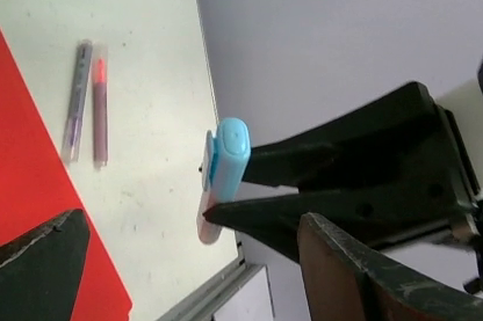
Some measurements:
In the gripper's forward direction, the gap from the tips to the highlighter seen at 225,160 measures 5 centimetres.
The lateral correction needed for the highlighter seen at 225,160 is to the right.
